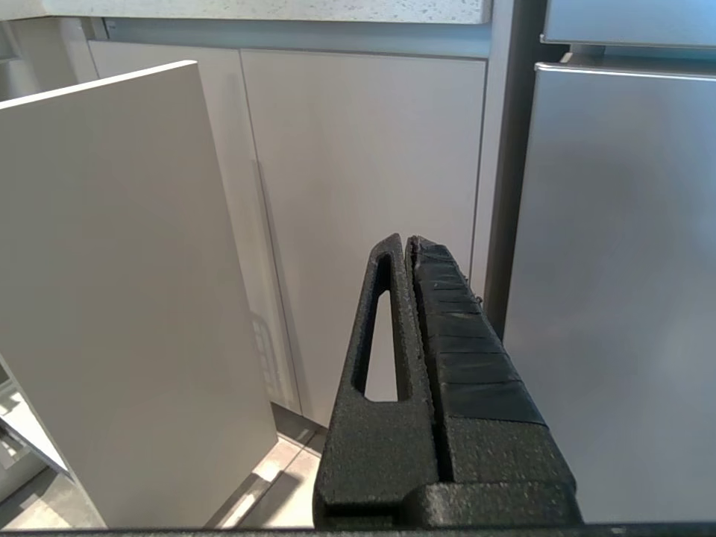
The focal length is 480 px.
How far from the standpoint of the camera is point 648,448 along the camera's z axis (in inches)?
17.25

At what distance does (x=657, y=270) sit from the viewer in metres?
0.36

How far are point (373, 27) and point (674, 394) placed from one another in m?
0.45

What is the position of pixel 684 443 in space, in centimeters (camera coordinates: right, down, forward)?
(29.2, 15.7, 41.4)

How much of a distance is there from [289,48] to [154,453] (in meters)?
0.54

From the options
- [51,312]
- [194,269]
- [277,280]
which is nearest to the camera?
[51,312]

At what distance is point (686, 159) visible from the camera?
31.2 centimetres

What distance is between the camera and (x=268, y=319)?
0.84 m

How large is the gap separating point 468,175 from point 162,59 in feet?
1.49

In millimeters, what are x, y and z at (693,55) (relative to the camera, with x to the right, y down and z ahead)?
(218, -139, 301)

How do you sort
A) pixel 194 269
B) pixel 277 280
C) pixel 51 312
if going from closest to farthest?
pixel 51 312 → pixel 194 269 → pixel 277 280

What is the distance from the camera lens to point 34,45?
73.0 centimetres

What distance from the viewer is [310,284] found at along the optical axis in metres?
0.73

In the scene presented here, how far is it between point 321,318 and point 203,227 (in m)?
0.24

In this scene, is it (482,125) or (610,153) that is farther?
(482,125)

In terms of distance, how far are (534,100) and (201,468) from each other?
683 mm

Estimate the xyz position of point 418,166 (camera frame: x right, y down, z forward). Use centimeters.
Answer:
(6.7, -11.4, 53.4)

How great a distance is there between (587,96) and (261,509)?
86.9 centimetres

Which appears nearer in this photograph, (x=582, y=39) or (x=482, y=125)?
(x=582, y=39)

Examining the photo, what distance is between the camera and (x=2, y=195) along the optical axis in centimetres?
41.2

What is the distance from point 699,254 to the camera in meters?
0.33

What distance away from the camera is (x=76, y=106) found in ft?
1.46
